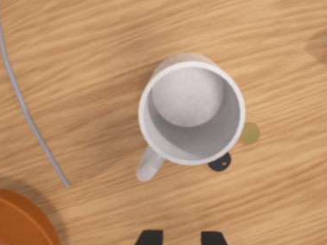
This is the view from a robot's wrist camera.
If you stretched a string from the coin at (250, 133) straight to the mug at (188, 114), how long would it be in cm? Answer in a sentence. Answer: The distance from the coin at (250, 133) to the mug at (188, 114) is 5.9 centimeters.
Estimate the true distance between pixel (60, 65) and pixel (228, 25). Use cm. Answer in a sentence. Answer: The direct distance between pixel (60, 65) and pixel (228, 25) works out to 15.1 centimeters.
Find the depth of the mug at (188, 114). Use cm. Answer in a sentence. Answer: The distance between the lens and the mug at (188, 114) is 30.2 centimeters.
depth from camera for the coin at (250, 133)
Use cm. Answer in a sentence. Answer: Seen from the camera, the coin at (250, 133) lies at a depth of 30.7 centimeters.
